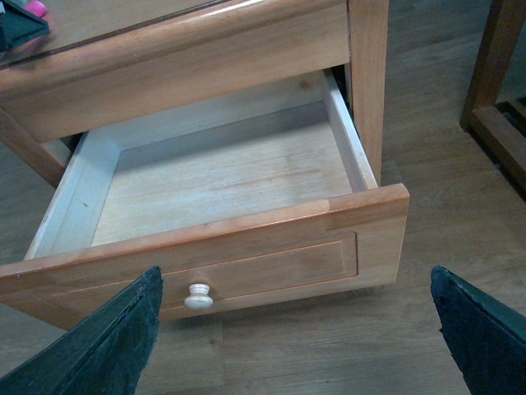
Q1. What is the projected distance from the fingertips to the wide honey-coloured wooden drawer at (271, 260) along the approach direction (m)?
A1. about 0.134 m

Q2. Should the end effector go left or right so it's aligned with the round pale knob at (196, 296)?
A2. left

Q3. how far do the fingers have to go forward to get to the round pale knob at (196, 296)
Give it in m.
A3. about 0.128 m

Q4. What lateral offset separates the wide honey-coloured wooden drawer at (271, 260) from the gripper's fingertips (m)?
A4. 0.002 m to the left

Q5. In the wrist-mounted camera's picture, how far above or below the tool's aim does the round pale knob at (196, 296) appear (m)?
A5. 0.143 m down

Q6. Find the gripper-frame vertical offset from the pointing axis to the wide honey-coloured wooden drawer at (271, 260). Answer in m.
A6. 0.108 m down

